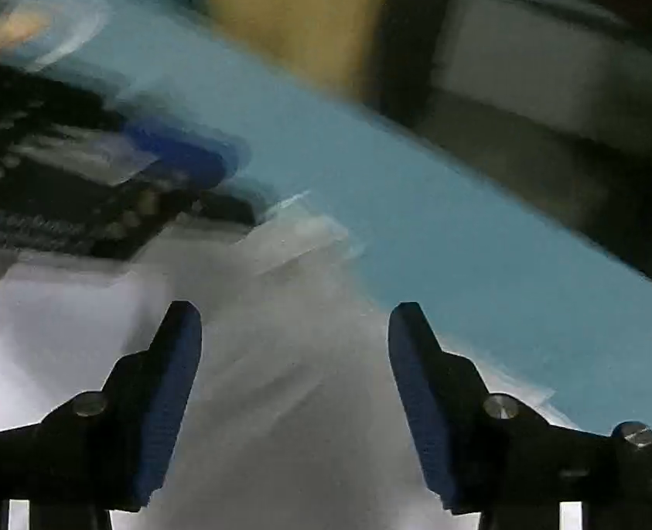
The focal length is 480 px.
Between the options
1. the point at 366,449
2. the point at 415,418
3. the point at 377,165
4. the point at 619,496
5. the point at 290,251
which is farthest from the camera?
the point at 377,165

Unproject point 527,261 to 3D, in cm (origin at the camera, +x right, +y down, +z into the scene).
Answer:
(12.4, 0.0, 27.2)

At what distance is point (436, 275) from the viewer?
257mm

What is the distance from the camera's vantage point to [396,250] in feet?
0.868

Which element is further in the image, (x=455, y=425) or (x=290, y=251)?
(x=290, y=251)

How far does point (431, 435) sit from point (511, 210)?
24.9 centimetres

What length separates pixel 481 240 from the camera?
27.9cm

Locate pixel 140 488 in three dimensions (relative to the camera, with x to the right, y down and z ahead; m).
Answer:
(-0.031, 0.040, 0.070)

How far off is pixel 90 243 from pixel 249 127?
207mm

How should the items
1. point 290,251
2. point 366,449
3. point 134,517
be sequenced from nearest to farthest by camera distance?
1. point 134,517
2. point 366,449
3. point 290,251

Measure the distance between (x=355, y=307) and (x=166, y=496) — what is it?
0.127m

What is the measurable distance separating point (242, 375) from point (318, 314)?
4.9 centimetres

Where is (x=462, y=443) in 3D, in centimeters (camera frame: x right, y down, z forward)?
(2.4, 3.2, 7.8)

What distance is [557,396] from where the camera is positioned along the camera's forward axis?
0.212 meters

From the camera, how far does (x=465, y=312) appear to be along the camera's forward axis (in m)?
0.242

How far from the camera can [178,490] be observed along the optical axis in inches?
6.42

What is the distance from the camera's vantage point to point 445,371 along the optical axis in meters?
0.095

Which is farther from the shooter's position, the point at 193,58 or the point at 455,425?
the point at 193,58

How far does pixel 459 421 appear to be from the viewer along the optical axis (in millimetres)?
81

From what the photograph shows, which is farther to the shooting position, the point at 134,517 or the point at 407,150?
the point at 407,150

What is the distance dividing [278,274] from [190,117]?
155mm

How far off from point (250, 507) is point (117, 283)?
0.126 meters

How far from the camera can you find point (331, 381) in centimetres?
20.6
